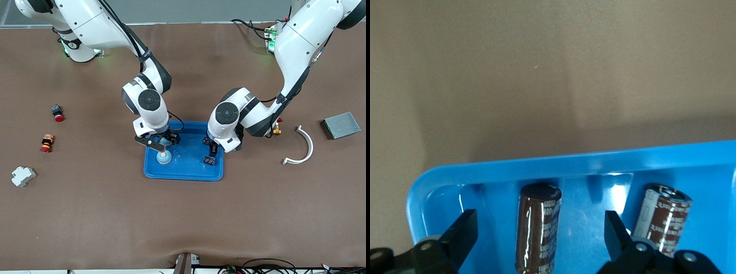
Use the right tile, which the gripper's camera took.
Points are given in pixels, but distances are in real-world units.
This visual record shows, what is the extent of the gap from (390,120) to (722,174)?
0.253 m

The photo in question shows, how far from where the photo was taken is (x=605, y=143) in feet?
0.531

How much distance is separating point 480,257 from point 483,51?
164mm

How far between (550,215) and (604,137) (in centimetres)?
6.6

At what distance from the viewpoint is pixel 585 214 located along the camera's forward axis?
172 mm

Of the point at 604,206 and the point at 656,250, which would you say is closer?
the point at 656,250

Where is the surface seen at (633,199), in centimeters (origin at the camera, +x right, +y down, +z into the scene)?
(5.8, 4.6, 16.6)

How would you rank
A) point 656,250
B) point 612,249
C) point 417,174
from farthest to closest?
point 417,174
point 612,249
point 656,250

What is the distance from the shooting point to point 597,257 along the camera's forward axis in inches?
7.02

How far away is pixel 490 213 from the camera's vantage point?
179mm

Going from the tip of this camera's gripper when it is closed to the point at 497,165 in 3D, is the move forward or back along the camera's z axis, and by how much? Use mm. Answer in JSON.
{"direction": "back", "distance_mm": 29}

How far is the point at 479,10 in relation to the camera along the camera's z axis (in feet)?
0.500

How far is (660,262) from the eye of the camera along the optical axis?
0.101 metres

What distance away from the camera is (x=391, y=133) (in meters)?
0.176

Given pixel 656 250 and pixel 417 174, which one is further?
pixel 417 174

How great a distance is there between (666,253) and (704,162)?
2.57 inches

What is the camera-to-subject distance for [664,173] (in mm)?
159

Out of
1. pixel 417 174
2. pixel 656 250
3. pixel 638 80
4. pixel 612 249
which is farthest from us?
pixel 417 174

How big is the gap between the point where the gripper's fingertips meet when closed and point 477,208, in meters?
0.054

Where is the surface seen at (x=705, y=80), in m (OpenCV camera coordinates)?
(0.101, -0.039, 0.148)

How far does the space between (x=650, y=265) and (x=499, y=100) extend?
0.444ft

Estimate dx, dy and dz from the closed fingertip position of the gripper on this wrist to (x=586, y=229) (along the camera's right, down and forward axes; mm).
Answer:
(35, 9, 10)

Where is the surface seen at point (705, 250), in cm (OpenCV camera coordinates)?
(11.6, 8.6, 16.8)

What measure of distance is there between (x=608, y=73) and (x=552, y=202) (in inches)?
3.73

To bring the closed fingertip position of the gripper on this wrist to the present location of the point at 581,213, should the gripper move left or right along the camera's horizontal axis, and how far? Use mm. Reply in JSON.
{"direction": "right", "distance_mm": 31}

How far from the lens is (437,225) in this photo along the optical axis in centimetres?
16.1

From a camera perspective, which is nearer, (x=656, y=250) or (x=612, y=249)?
(x=656, y=250)
